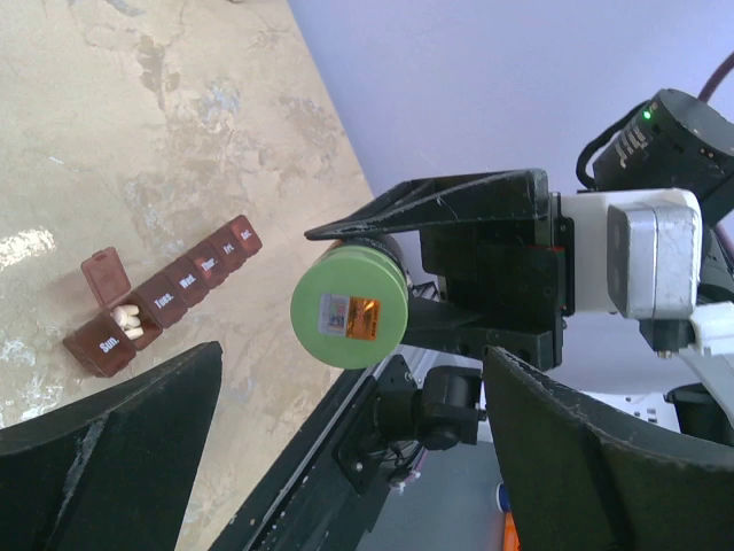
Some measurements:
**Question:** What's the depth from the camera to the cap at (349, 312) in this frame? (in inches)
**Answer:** 7.3

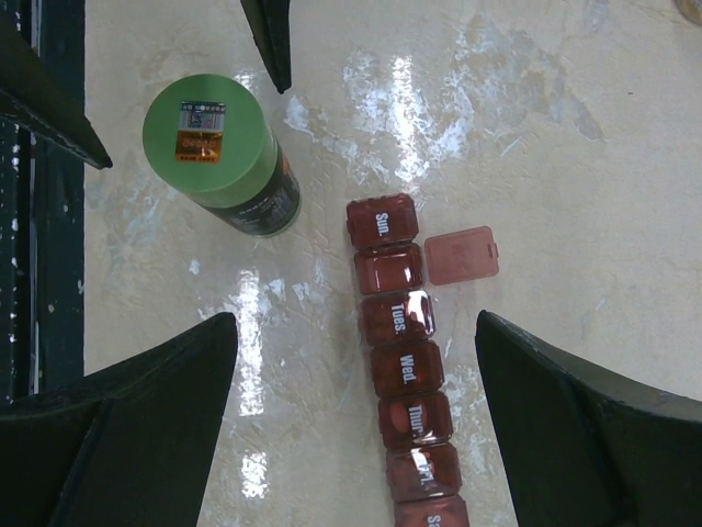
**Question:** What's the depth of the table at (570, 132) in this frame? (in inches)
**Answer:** 10.9

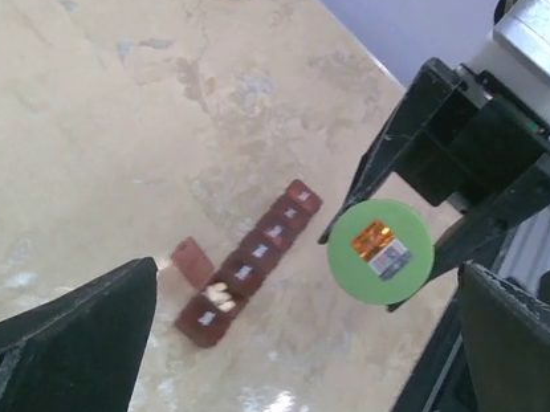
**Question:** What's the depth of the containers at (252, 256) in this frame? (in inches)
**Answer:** 18.9

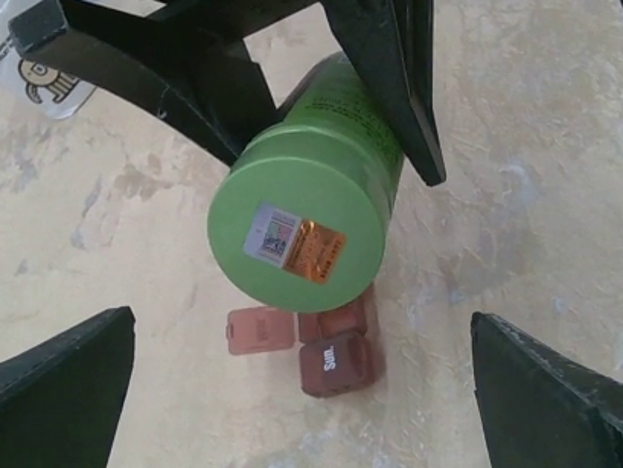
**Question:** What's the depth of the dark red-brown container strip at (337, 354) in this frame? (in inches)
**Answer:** 12.6

